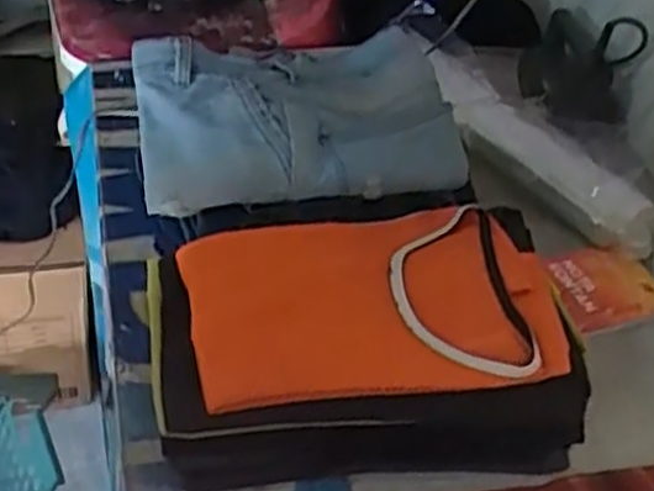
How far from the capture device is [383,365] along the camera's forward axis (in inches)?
27.26

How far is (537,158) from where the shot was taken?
1.076m

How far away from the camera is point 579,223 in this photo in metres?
1.004

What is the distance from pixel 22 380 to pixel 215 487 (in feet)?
3.206

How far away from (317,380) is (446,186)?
26.7cm

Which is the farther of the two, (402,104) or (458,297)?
(402,104)

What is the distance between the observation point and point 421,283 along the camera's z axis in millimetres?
748

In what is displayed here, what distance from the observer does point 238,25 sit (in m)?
1.243

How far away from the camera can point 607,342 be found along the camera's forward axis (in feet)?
2.956

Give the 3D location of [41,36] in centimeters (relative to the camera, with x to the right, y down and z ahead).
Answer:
(-82.3, -60.2, 259.3)

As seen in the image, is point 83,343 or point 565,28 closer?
point 565,28

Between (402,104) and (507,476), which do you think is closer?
(507,476)

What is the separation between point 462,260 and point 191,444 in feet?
0.903

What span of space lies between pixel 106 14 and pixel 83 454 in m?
0.733

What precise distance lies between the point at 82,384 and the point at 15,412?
0.865ft

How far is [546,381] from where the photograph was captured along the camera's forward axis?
729mm

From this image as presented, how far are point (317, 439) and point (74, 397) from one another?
3.776 ft

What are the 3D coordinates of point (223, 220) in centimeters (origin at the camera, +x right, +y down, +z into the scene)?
(-9.3, -2.3, 81.9)

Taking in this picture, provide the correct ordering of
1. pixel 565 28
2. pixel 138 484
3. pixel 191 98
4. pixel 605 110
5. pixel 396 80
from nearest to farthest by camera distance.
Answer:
1. pixel 138 484
2. pixel 191 98
3. pixel 396 80
4. pixel 605 110
5. pixel 565 28

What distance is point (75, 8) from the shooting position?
123.4cm

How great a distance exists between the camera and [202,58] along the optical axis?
2.784 feet

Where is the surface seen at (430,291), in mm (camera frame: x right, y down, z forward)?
(83, 37, 745)

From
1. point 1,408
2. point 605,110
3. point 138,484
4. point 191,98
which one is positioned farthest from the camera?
point 1,408
